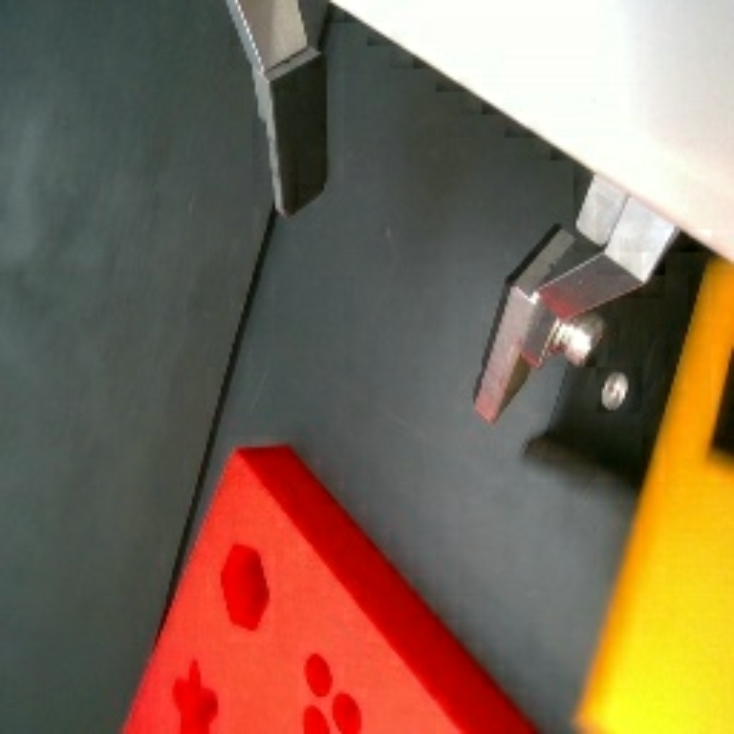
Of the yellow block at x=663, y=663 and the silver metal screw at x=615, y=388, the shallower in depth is the yellow block.
